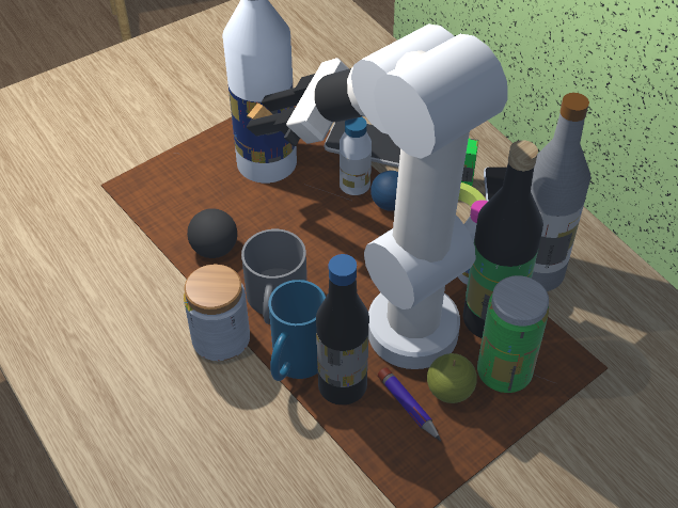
Next: depth of the spot at pixel <455, 317> minus depth of the spot at pixel <404, 199>.
The spot at pixel <455, 317> is 0.20 m farther back.
Next: depth of the spot at pixel <381, 42> minus depth of the spot at pixel <16, 362>.
The spot at pixel <381, 42> is 0.41 m farther back.
Next: depth of the spot at pixel <368, 187> minus depth of the spot at pixel <226, 486>.
The spot at pixel <368, 187> is 0.29 m farther back.
Quick one: the bottle at pixel <256, 79> nearer the lens than the spot at pixel <428, 189>?
No
What is the distance between the camera and the ball at pixel <211, 233>?
I'd say 1.33 m.
